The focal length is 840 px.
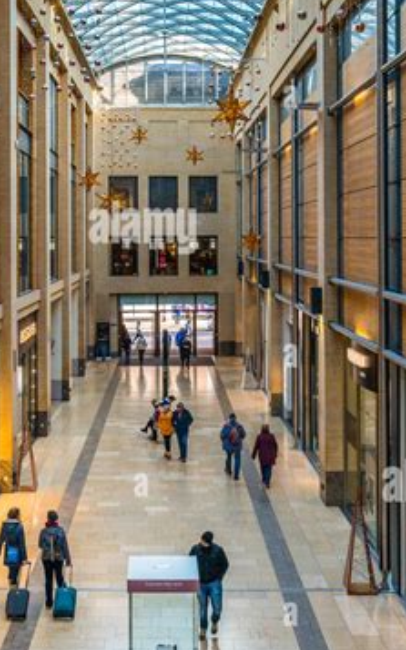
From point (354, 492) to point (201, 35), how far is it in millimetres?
32765

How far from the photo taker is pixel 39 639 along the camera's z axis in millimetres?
11613

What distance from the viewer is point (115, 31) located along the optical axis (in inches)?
1673

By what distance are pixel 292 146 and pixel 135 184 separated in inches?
906

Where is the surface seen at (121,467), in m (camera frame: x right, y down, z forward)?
(-2.10, 3.59, 21.46)

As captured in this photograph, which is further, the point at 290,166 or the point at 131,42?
the point at 131,42

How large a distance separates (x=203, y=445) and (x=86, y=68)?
22391 millimetres

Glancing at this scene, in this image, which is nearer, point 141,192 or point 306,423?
point 306,423

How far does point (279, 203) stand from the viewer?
27796 mm

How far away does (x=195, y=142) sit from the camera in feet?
151

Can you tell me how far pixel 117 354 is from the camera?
46085 millimetres

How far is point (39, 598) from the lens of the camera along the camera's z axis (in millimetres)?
13180

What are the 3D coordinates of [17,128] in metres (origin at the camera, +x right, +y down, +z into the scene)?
(-4.71, -4.99, 20.69)

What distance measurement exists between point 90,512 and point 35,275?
934 centimetres

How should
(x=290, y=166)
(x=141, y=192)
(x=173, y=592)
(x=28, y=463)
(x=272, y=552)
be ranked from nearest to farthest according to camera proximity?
(x=173, y=592), (x=272, y=552), (x=28, y=463), (x=290, y=166), (x=141, y=192)

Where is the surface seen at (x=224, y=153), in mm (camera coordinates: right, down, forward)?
(1184, -9488, 45995)

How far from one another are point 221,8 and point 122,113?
388 inches

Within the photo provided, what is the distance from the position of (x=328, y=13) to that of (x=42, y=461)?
12965 millimetres

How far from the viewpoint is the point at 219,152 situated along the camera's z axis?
46.0m

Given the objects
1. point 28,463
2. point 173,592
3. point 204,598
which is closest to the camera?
point 173,592

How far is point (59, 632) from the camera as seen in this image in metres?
11.9

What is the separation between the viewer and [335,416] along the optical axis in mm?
18459
